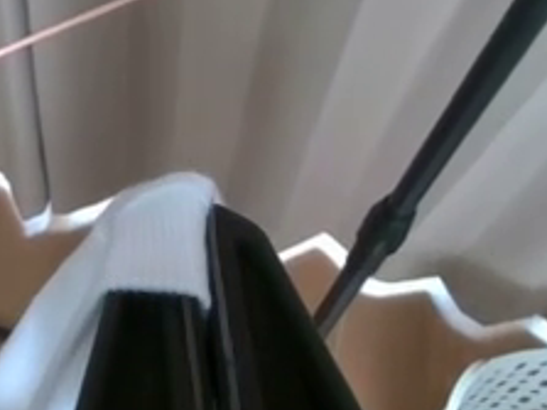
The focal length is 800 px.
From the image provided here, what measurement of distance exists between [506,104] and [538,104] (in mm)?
35

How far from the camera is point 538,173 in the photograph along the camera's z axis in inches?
46.36

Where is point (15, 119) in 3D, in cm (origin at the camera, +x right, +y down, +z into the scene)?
(-38.7, -13.0, 116.8)

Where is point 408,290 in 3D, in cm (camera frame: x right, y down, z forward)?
(24.0, 16.0, 152.2)

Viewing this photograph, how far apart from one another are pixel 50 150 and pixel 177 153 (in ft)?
0.694

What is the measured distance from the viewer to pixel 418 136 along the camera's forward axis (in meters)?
1.163

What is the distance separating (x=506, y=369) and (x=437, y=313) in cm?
36.1

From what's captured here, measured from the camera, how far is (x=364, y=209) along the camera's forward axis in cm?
135.6

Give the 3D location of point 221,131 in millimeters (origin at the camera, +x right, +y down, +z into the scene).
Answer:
(-83, -112, 1242)

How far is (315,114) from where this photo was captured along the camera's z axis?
109.7 centimetres

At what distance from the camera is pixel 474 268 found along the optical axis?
4.629 ft

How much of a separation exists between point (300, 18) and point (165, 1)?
16.5cm

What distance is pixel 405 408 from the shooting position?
55.57 inches

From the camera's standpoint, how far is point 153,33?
1.050 meters

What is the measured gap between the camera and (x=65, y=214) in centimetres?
146.1

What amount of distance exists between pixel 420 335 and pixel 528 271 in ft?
0.770

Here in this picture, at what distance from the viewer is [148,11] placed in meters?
1.027
